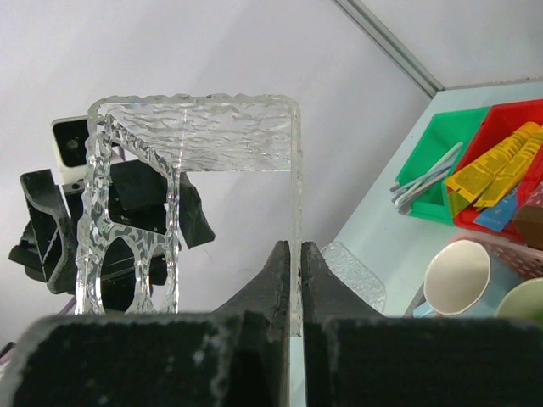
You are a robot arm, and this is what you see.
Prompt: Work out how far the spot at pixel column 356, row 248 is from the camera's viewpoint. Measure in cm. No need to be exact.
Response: Approximately 74 cm.

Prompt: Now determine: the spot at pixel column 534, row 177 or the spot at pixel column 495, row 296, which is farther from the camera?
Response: The spot at pixel column 534, row 177.

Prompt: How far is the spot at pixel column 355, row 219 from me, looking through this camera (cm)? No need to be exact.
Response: Approximately 81 cm.

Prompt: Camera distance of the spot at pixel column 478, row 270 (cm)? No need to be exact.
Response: Approximately 36 cm.

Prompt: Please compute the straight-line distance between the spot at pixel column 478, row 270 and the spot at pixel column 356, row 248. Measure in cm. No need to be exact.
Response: Approximately 38 cm.

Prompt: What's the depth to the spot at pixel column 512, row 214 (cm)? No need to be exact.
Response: Approximately 41 cm.

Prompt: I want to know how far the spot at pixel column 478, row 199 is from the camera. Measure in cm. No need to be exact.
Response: Approximately 46 cm.

